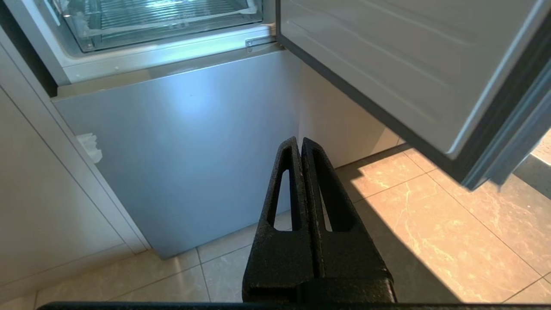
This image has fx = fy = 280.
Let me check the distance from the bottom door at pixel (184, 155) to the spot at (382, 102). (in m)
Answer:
0.59
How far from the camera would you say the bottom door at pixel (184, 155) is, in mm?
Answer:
854
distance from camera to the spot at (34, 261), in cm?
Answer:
99
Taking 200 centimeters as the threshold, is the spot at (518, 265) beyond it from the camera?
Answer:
Nope
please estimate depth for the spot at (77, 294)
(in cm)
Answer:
108
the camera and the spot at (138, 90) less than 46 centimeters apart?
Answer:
Nope
